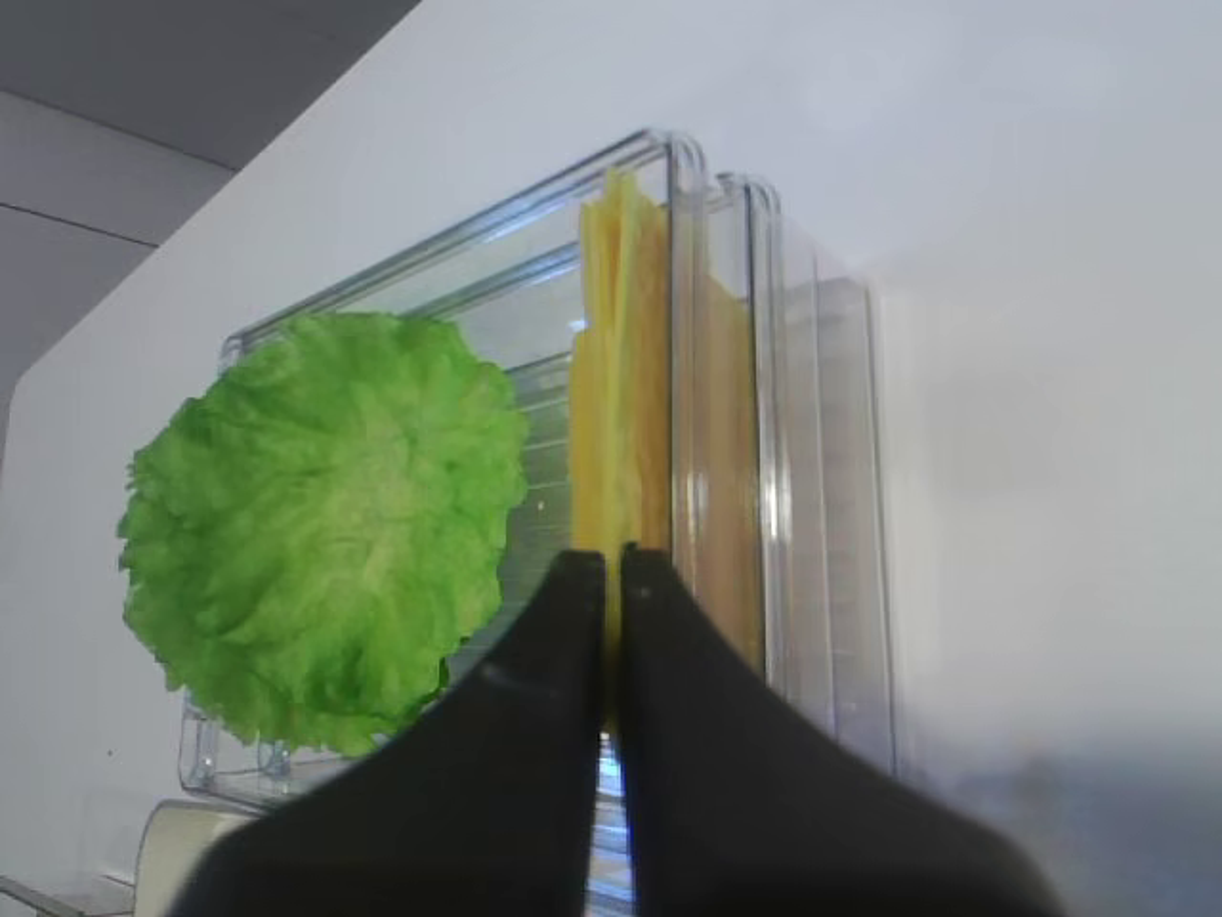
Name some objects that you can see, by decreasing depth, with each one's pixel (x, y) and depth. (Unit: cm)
1. green lettuce leaf: [310, 537]; 27.4 cm
2. clear plastic container: [776, 532]; 17.0 cm

